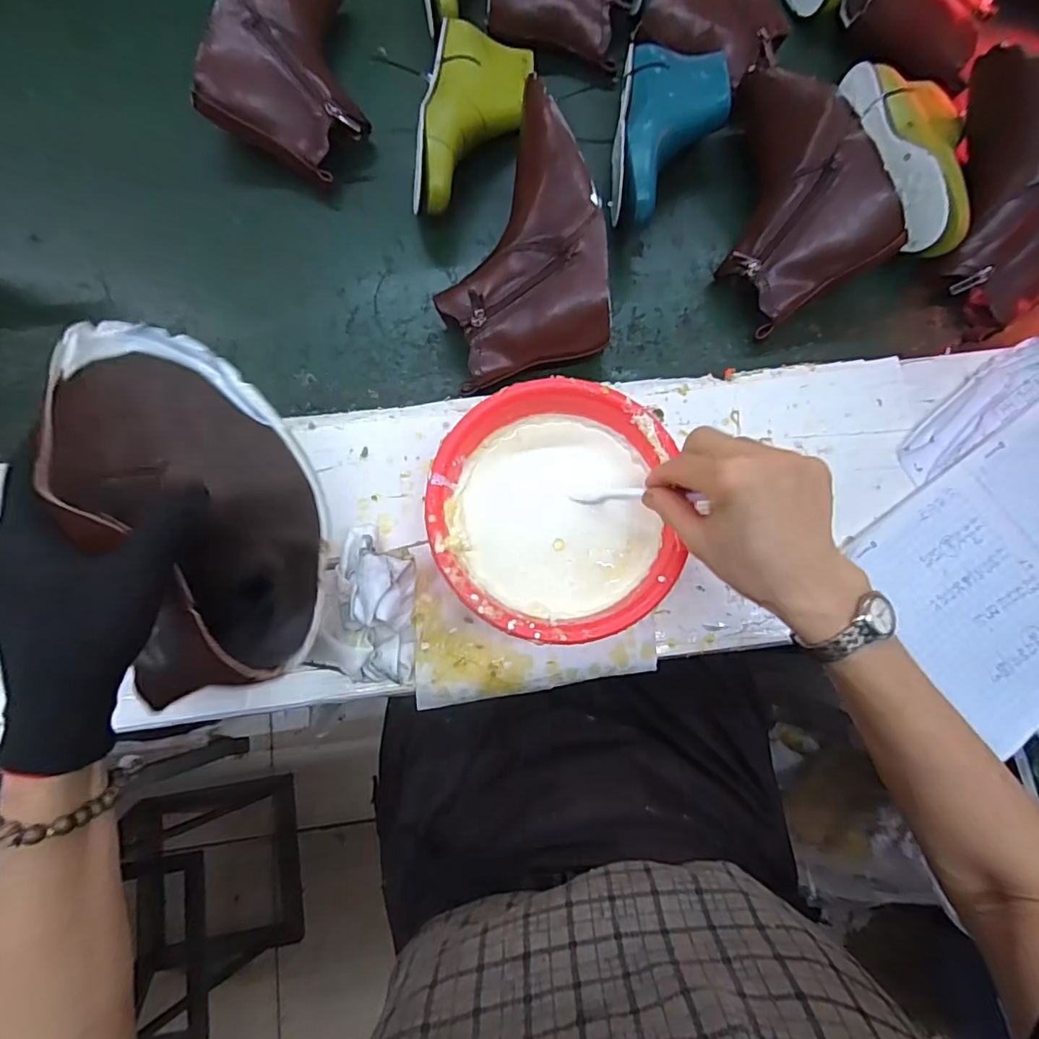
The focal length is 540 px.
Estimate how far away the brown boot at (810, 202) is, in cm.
51.4
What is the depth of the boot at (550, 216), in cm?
49.0
